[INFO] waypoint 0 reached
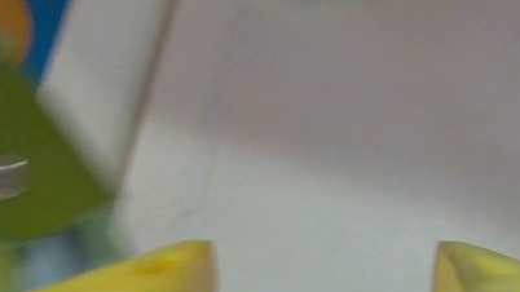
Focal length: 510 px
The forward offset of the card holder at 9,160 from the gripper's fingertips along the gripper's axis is 0.023 m.
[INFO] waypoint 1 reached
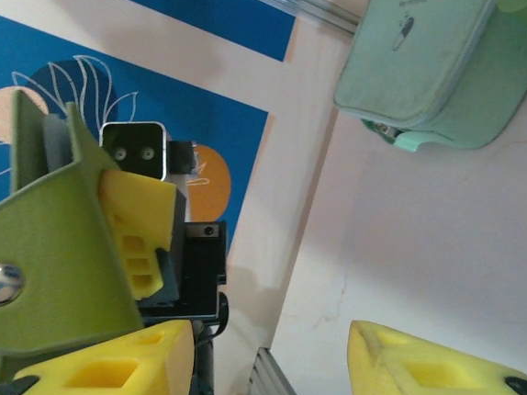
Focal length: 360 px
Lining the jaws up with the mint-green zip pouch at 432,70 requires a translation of 0.155 m to the right and 0.036 m up.
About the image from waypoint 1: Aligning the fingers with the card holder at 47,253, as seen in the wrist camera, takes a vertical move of 0.022 m up.
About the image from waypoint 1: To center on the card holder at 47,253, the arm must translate left.
